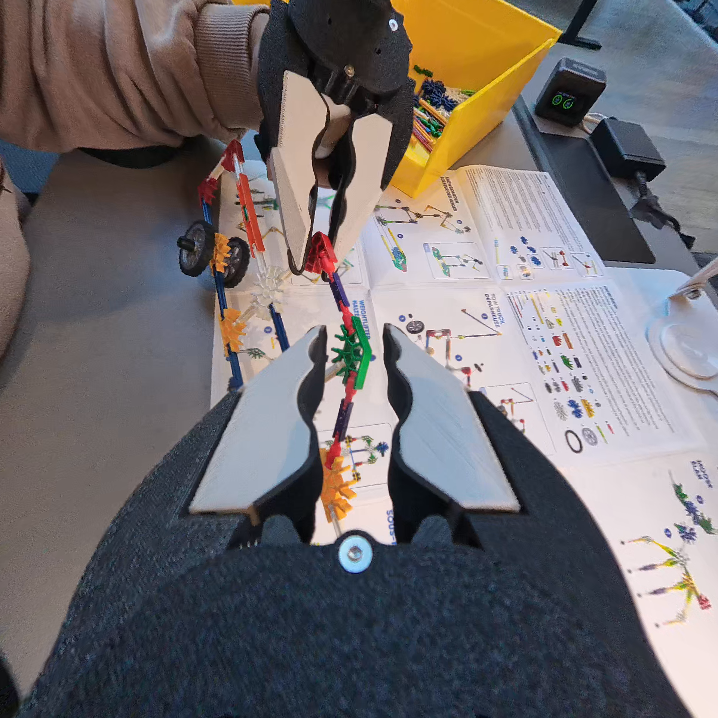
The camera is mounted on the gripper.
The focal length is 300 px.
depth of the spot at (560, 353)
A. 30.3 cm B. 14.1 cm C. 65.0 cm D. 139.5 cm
A.
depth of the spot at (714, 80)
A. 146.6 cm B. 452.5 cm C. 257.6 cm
C.
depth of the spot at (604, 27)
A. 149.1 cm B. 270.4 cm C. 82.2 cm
B.
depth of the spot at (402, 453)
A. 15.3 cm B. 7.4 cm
B.
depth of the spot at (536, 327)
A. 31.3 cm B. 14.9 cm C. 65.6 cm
A.
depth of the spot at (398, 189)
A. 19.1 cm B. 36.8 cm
B.
